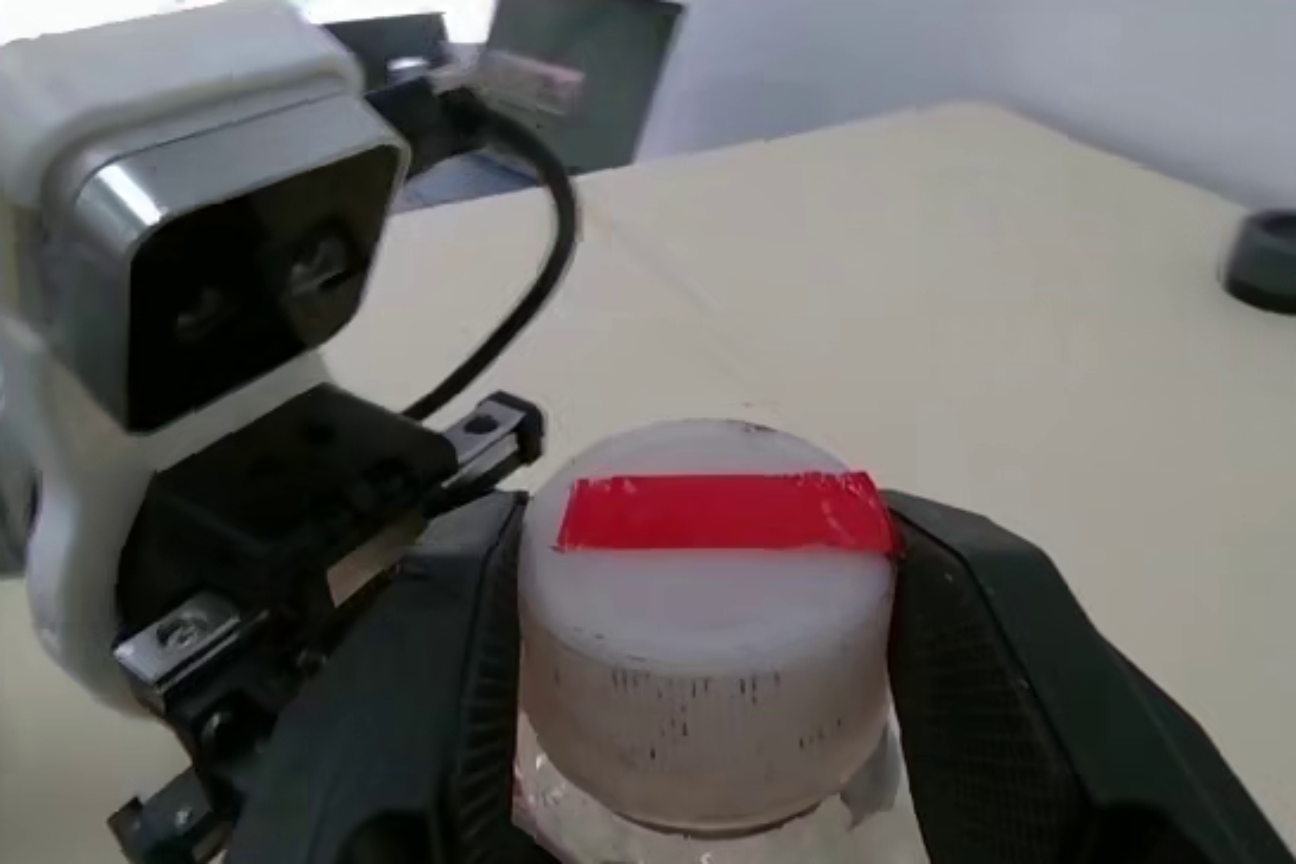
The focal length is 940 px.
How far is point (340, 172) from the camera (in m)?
0.119
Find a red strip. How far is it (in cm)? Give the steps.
Location: (810, 509)
Edges: (566, 512), (888, 512)
Apparent span = 888 − 566 = 322 px
Actual span ≈ 3.1 cm
Depth = focal length × actual span / apparent span = 940 × 3.1 / 322 = 9.0 cm
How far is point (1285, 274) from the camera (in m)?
0.490
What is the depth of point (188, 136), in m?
0.109
